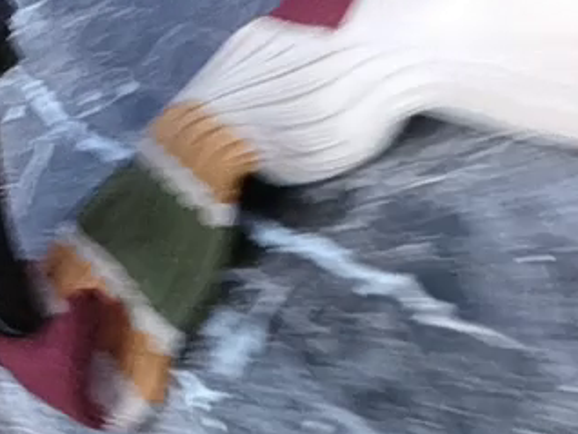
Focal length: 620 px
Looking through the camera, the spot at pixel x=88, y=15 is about 28.0 cm away.
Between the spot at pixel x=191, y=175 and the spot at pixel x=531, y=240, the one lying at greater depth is the spot at pixel x=191, y=175.
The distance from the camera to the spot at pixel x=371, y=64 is 18.5 cm.
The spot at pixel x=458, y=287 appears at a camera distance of 14.1 cm.
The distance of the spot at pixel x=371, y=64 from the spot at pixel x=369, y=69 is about 0.2 cm.
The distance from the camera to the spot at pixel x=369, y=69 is 18.5 cm.
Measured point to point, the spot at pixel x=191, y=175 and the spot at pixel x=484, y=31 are 9.9 cm apart.
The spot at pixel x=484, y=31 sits 17.4 cm from the camera.
